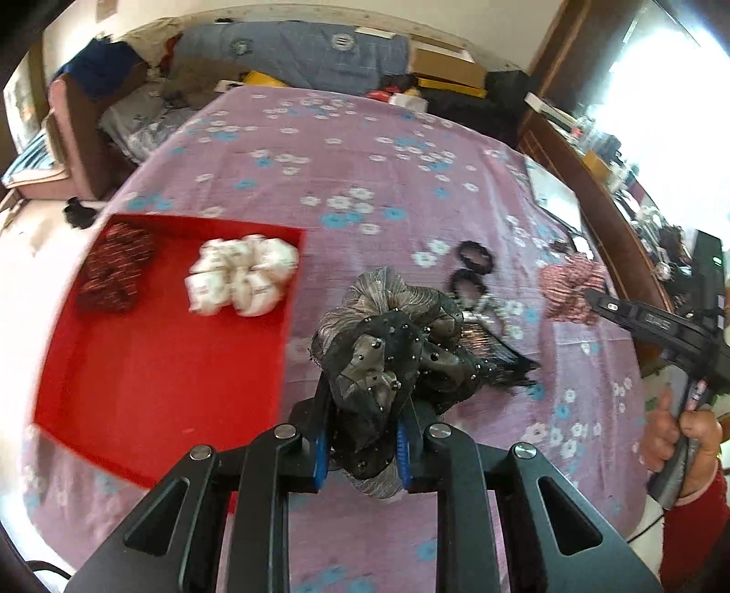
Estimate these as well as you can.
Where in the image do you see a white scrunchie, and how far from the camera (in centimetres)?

(242, 278), 21.3 cm

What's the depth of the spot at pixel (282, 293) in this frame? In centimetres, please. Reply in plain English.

The depth is 22.4 cm.

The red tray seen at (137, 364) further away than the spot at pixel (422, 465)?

Yes.

